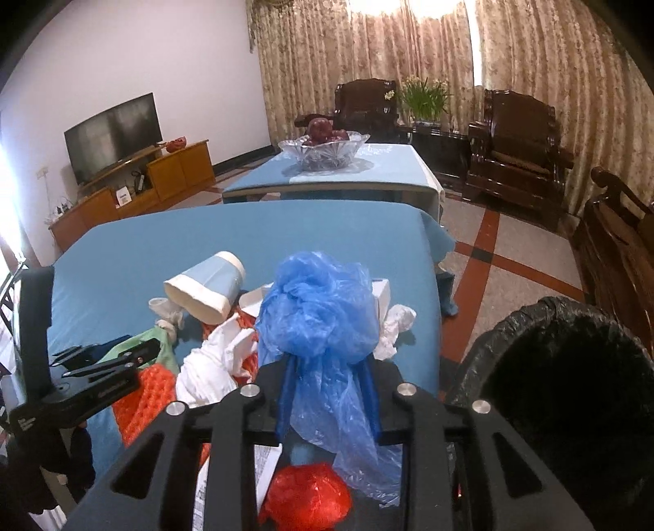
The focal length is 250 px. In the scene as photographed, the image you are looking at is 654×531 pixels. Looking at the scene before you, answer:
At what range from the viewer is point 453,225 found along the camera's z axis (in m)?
1.332

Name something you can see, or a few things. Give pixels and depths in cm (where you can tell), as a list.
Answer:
- glass fruit bowl (323, 151)
- red plastic wad (307, 498)
- crumpled blue plastic bag (319, 302): 10.4 cm
- black-lined bin (511, 323): 16.8 cm

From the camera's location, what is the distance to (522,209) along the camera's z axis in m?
1.435

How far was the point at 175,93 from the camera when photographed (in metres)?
2.032

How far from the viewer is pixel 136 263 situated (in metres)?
0.389

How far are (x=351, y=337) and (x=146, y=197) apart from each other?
2.899m

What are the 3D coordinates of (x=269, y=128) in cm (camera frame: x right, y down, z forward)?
(-92.1, -239.7, 342.0)

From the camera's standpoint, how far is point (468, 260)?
1068 mm

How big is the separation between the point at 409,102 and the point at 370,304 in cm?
219.9

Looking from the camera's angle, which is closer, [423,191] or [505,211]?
[423,191]

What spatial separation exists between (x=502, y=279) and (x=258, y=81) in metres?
4.039

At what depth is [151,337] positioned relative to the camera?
206 mm

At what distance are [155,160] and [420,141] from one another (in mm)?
2626

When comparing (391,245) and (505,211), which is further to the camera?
(505,211)

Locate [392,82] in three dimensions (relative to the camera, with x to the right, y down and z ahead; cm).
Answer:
(65.5, -197.9, 189.7)

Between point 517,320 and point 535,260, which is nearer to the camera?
point 517,320

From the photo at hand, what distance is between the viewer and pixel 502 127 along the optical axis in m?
1.476

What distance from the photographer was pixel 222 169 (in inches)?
121.52
